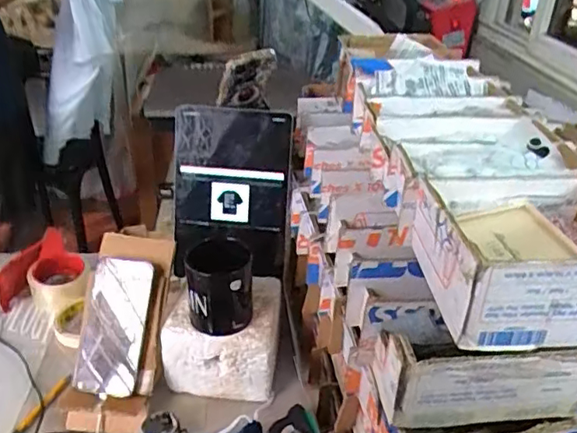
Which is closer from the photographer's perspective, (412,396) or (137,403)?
(412,396)

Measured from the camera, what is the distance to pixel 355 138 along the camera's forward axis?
2.398 ft

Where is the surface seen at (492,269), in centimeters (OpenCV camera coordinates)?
(13.4, 3.5, 37.3)

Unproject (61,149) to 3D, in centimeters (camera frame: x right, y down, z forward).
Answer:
(-76.1, -22.6, 190.6)

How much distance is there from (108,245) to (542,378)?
59.0 centimetres

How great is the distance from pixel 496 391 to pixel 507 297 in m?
0.088

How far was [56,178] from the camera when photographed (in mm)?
2360

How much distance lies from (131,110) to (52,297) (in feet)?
4.218

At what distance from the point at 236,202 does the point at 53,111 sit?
120.6 cm

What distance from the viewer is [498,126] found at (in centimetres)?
59.6

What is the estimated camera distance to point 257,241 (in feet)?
2.749

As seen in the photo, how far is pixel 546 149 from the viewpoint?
1.733ft

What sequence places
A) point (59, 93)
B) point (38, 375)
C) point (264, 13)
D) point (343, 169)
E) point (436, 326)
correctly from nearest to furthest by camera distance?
1. point (436, 326)
2. point (343, 169)
3. point (38, 375)
4. point (59, 93)
5. point (264, 13)

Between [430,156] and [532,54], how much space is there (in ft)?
3.195

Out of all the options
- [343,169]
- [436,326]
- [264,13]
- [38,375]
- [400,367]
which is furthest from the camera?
[264,13]

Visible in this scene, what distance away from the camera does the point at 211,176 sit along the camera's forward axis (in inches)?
32.44

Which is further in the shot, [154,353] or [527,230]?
[154,353]

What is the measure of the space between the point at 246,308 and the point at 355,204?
246mm

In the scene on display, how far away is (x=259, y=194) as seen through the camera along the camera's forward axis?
2.706 feet

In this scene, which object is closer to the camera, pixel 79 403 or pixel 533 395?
pixel 533 395

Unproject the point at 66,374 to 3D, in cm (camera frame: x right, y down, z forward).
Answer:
(-32.0, 22.8, 81.9)

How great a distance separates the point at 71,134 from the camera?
1824mm

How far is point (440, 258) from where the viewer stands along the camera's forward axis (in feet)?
1.425
